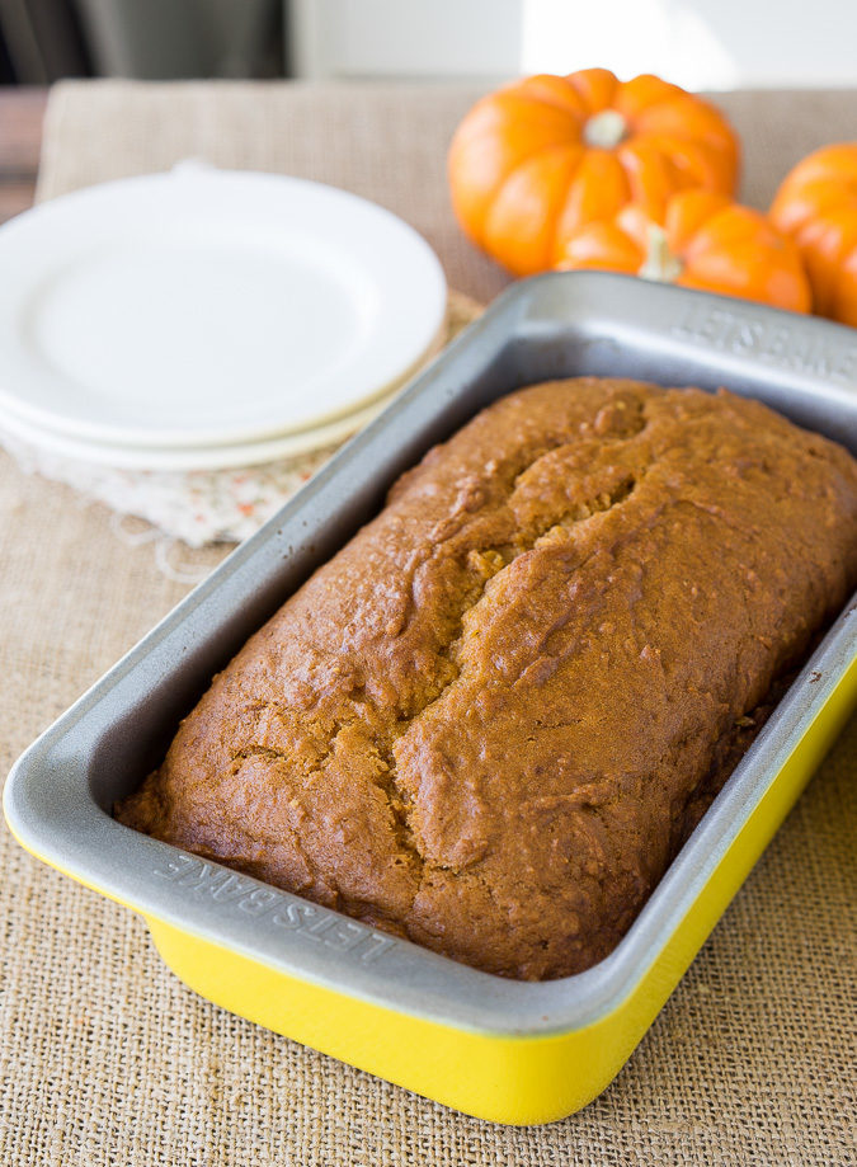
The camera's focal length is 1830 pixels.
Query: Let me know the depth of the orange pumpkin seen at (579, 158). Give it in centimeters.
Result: 59.4
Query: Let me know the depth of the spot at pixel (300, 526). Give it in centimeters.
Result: 46.5
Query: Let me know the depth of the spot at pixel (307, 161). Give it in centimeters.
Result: 69.5
